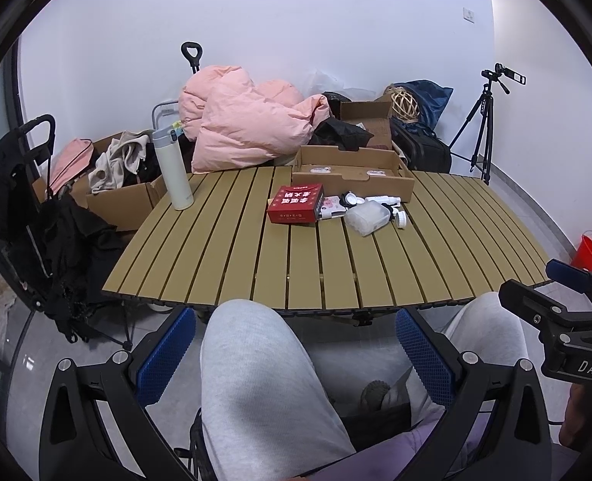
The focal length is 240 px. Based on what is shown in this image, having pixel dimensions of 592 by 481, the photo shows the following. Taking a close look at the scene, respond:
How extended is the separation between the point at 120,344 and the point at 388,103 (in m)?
1.403

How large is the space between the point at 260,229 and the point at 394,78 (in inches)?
42.16

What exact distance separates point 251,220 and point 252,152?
0.933 ft

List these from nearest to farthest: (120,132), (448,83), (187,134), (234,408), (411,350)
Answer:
(411,350) < (234,408) < (187,134) < (448,83) < (120,132)

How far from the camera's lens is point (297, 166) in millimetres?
641

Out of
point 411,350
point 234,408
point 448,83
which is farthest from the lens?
point 448,83

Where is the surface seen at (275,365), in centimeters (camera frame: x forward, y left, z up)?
(22.5, 2.1, -13.2)

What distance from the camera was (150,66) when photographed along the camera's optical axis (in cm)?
83.2

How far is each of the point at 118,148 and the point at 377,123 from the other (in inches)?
38.76

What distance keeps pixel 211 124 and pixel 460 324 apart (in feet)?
2.615

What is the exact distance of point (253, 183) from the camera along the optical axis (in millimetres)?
651

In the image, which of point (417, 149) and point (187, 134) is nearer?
point (417, 149)

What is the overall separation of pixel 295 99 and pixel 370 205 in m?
0.714

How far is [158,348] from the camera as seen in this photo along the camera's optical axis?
2.77 inches

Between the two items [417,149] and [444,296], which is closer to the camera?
[444,296]

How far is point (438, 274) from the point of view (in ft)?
1.252

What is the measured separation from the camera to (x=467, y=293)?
1.123 feet

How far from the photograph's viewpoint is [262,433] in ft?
0.550

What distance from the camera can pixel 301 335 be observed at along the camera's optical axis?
800 millimetres

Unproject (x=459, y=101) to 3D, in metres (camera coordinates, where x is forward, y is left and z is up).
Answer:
(0.943, -0.949, 0.800)

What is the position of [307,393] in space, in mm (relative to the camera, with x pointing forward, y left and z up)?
(221, -13, -168)

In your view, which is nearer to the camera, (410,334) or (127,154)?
(410,334)

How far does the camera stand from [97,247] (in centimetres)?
64.5
